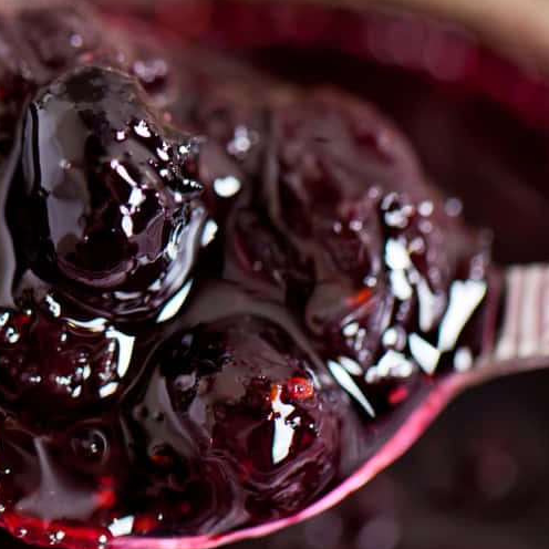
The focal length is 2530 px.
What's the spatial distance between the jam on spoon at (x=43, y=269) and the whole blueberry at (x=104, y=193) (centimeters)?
Measured in 3D, the distance from the jam on spoon at (x=43, y=269) to the whole blueberry at (x=104, y=193) is 0.6 cm.
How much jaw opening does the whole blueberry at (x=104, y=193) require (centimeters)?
A gripper closing on the whole blueberry at (x=104, y=193) needs an opening of about 1.0 cm.
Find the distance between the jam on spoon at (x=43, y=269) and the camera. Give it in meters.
The camera sees the jam on spoon at (x=43, y=269) at a depth of 0.132 m.
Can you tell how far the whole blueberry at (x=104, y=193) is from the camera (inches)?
Along the camera's viewing axis, the whole blueberry at (x=104, y=193) is 5.0 in out.
